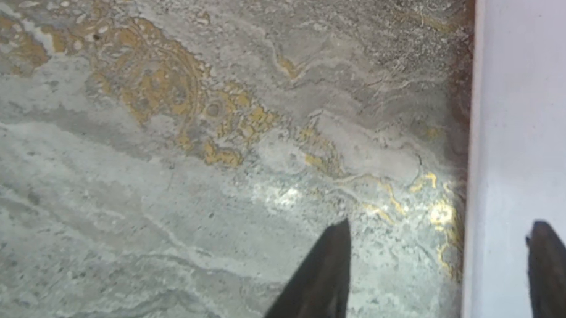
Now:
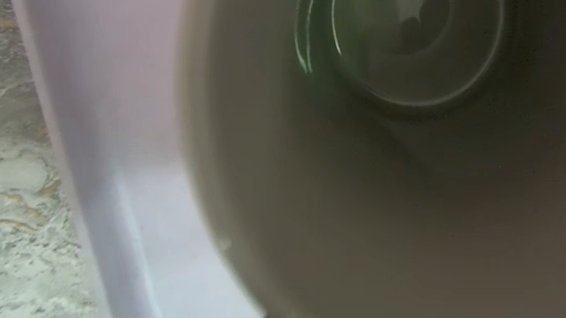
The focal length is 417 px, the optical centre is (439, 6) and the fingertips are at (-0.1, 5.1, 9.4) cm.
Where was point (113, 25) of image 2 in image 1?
[520, 49]
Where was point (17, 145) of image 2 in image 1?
[402, 137]
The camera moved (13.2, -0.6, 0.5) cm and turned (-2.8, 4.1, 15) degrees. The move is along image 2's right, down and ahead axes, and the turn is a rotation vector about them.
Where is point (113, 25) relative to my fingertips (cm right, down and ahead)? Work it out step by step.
Match in image 1: (520, 49)
Lens distortion: small
With the camera's turn undone = (520, 49) rotated by (2.8, -4.1, -15) degrees = (495, 10)
Parallax in x = 495 − 113 = 382 px
Pixels from centre = 495 − 439 = 56 px
Depth = (focal length × move right − pixels from centre × move ahead) / parallax = (417 × 13.2 − 56 × 0.5) / 382 = (5504.4 − 28) / 382 = 5476.4 / 382 = 14.3 cm
Right of the camera = (x − centre x) × depth / focal length = (113 − 439) × 14.3 / 417 = -11.2 cm
Down from the camera = (y − centre y) × depth / focal length = (25 − 6) × 14.3 / 417 = 0.7 cm
From the fingertips = (right, down, depth) − fingertips = (-11.2, 0.7, 14.3) − (-0.1, 5.1, 9.4) = (-11.1, -4.4, 4.9) cm
Between the fingers? no
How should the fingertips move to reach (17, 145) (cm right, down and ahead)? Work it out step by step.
Match in image 1: (402, 137)
Lens distortion: small
With the camera's turn undone = (402, 137) rotated by (2.8, -4.1, -15) degrees = (405, 125)
Parallax in x = 405 − 17 = 388 px
Pixels from centre = 405 − 439 = -34 px
Depth = (focal length × move right − pixels from centre × move ahead) / parallax = (417 × 13.2 − (-34) × 0.5) / 388 = (5504.4 − (-17)) / 388 = 5521.4 / 388 = 14.2 cm
Right of the camera ≈ -14.5 cm
Down from the camera ≈ 4.4 cm
From the fingertips = (right, down, depth) − fingertips = (-14.5, 4.4, 14.2) − (-0.1, 5.1, 9.4) = (-14.4, -0.7, 4.8) cm
Between the fingers? no
